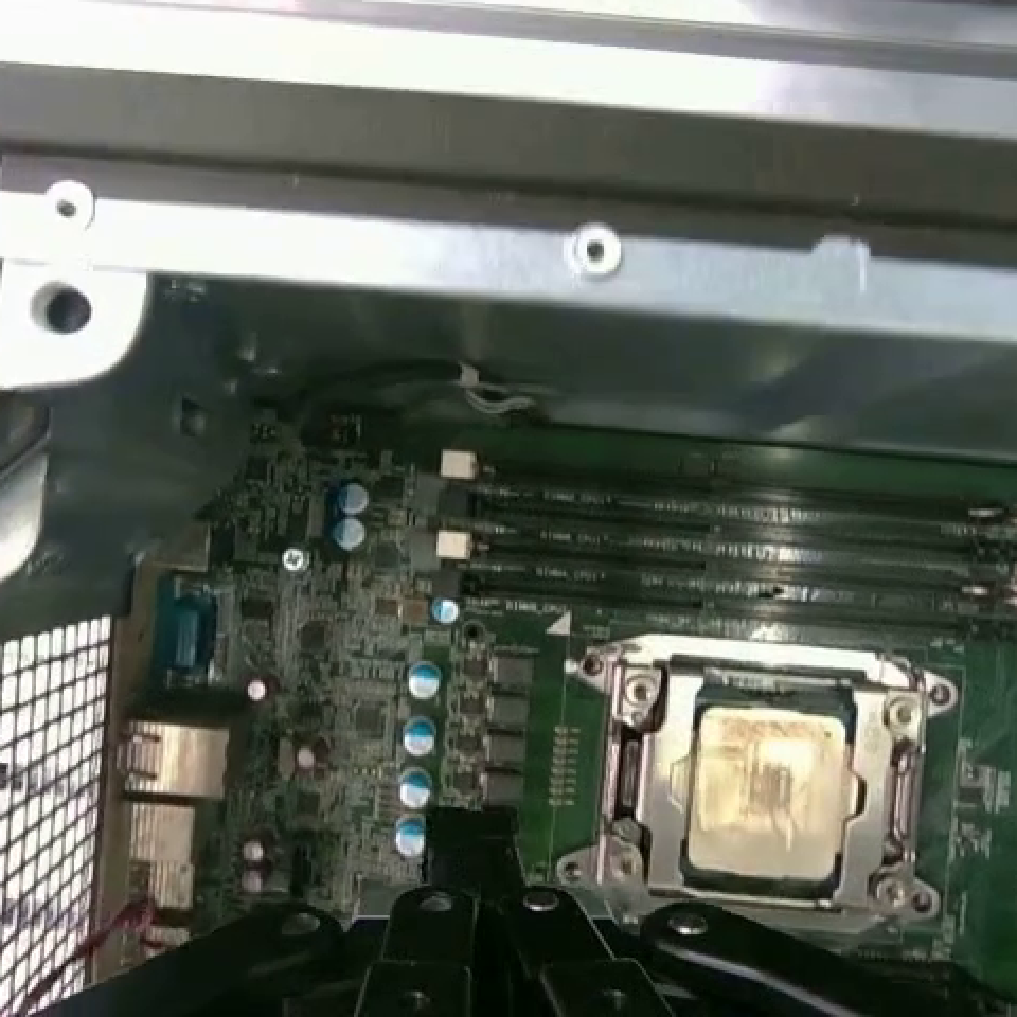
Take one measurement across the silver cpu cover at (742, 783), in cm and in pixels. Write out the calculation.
Actual span: about 8.2 cm
Endpoints: (605, 773), (918, 797)
Span in the image = sqrt((918 - 605)^2 + (797 - 773)^2) = 314 px
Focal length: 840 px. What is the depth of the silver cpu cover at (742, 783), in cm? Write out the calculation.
Depth = focal length * actual span / span in the image = 840 * 8.2 / 314 = 21.9 cm
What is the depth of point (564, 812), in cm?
22.5
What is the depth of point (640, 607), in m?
0.224
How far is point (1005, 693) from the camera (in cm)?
22.4
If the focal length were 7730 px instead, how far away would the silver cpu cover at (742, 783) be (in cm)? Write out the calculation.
Depth = focal length * actual span / span in the image = 7730 * 8.2 / 314 = 201.9 cm
